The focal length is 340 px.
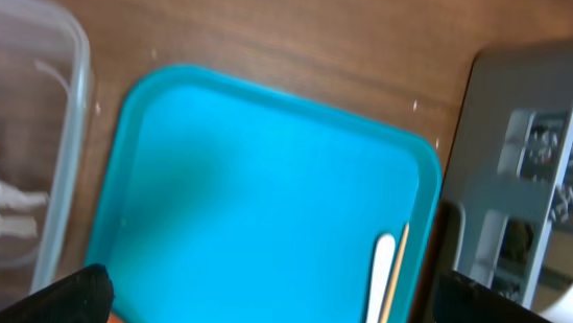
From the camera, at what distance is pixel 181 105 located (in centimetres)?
26.5

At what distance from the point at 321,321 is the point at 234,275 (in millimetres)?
103

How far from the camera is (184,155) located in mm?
268

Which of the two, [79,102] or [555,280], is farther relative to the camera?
[555,280]

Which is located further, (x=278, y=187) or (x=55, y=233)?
(x=278, y=187)

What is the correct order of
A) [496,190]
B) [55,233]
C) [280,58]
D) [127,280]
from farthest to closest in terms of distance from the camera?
[496,190] > [280,58] > [127,280] > [55,233]

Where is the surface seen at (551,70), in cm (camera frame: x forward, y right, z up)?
(29.9, 22.8, 7.8)

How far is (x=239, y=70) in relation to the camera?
283 mm

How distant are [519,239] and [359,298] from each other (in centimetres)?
15.1

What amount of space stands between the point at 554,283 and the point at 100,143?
1.311 ft

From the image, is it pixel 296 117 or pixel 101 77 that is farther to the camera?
pixel 296 117

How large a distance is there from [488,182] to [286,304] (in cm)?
22.3

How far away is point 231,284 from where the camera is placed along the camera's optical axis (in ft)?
0.952

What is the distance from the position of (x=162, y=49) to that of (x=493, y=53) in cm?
32.6

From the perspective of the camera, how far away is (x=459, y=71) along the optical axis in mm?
367

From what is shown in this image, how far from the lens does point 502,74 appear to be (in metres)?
0.338

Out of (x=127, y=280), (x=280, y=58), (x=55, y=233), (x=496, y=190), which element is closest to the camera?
(x=55, y=233)

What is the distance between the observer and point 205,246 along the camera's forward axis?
279 millimetres

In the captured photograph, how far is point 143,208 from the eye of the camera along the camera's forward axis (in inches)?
10.24

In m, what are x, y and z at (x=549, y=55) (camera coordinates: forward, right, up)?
(0.303, 0.229, 0.092)

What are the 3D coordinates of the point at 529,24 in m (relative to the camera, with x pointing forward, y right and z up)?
(0.397, 0.278, 0.157)

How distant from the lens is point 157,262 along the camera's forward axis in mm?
266

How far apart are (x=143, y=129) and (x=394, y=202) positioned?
244mm
